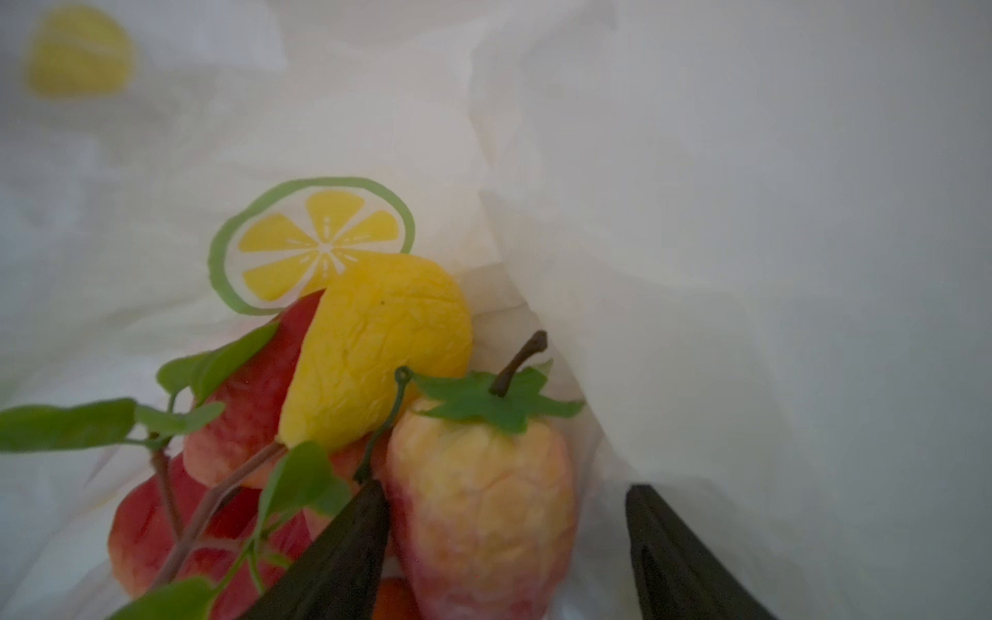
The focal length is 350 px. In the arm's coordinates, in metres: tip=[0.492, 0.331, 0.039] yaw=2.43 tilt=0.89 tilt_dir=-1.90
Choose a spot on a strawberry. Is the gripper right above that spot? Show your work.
Strawberry: at (479, 515)
Going straight down, the gripper lands at: (501, 499)
Gap right in the image: about 0.004 m
Gap up in the image: about 0.000 m
Image right, in the arm's axes = (cos(yaw), sin(yaw)) = (cos(2.43), sin(2.43)) = (-0.757, 0.653)
Image up, in the arm's axes = (-sin(yaw), cos(yaw)) = (-0.653, -0.757)
Move = gap right * image right + gap up * image up = 0.004 * (-0.757, 0.653) + 0.000 * (-0.653, -0.757) = (-0.003, 0.003) m
Goal = tip + move = (0.492, 0.331) + (-0.003, 0.003) = (0.489, 0.334) m
Distance to move = sqrt((-0.003)^2 + 0.003^2) = 0.004 m
Lined up (within 0.02 m)? 0.004 < 0.02, so yes
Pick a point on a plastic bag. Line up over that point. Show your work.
Plastic bag: at (724, 215)
Going straight down, the gripper lands at: (501, 499)
Gap right in the image: about 0.070 m
Gap up in the image: about 0.080 m
Image right, in the arm's axes = (cos(yaw), sin(yaw)) = (cos(2.43), sin(2.43)) = (-0.757, 0.653)
Image up, in the arm's axes = (-sin(yaw), cos(yaw)) = (-0.653, -0.757)
Move = gap right * image right + gap up * image up = 0.070 * (-0.757, 0.653) + 0.080 * (-0.653, -0.757) = (-0.105, -0.015) m
Goal = tip + move = (0.492, 0.331) + (-0.105, -0.015) = (0.387, 0.316) m
Distance to move = sqrt((-0.105)^2 + (-0.015)^2) = 0.106 m
Already lined up (within 0.02 m)? 0.106 >= 0.02, so no
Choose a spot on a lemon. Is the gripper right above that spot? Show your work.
Lemon: at (375, 350)
Going straight down, the gripper lands at: (501, 499)
Gap right in the image: about -0.026 m
Gap up in the image: about 0.036 m
Image right, in the arm's axes = (cos(yaw), sin(yaw)) = (cos(2.43), sin(2.43)) = (-0.757, 0.653)
Image up, in the arm's axes = (-sin(yaw), cos(yaw)) = (-0.653, -0.757)
Move = gap right * image right + gap up * image up = -0.026 * (-0.757, 0.653) + 0.036 * (-0.653, -0.757) = (-0.004, -0.044) m
Goal = tip + move = (0.492, 0.331) + (-0.004, -0.044) = (0.488, 0.287) m
Distance to move = sqrt((-0.004)^2 + (-0.044)^2) = 0.044 m
Lined up (within 0.02 m)? 0.044 >= 0.02, so no
